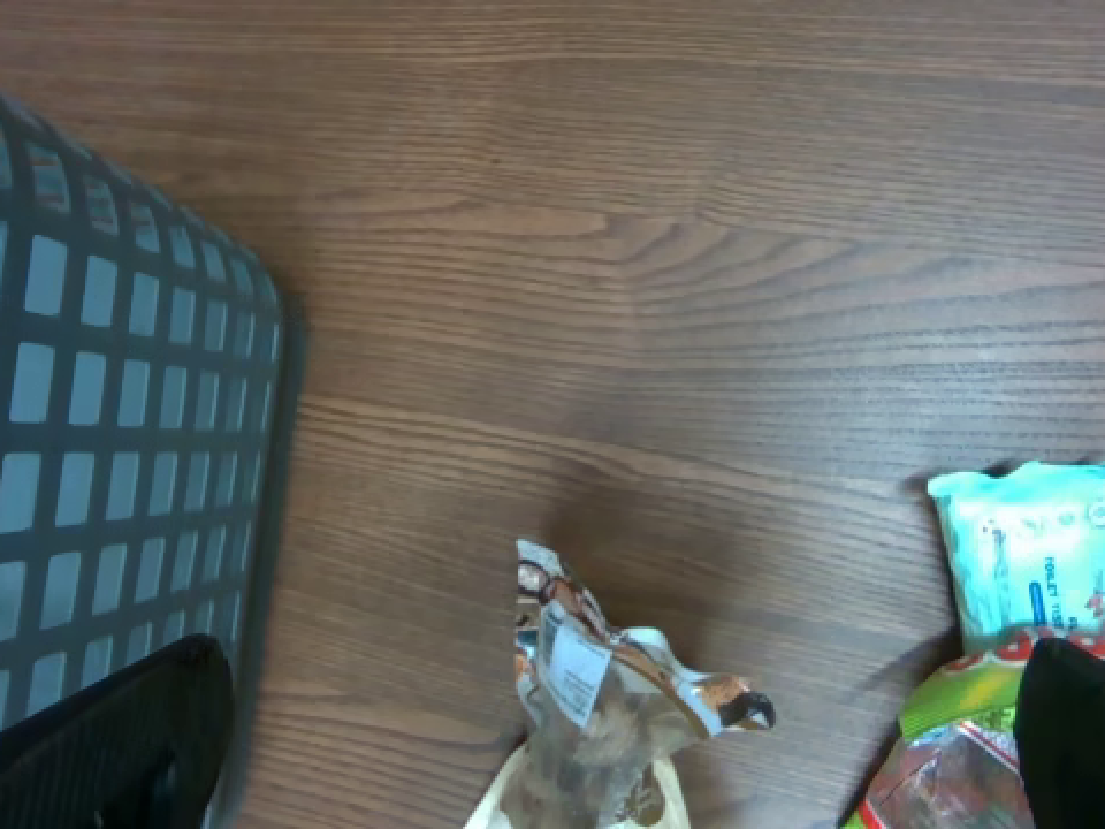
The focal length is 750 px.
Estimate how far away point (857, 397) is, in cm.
37.4
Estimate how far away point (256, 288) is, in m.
0.364
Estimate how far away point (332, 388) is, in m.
0.426
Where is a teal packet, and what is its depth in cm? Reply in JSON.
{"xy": [1032, 519], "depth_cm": 32.4}
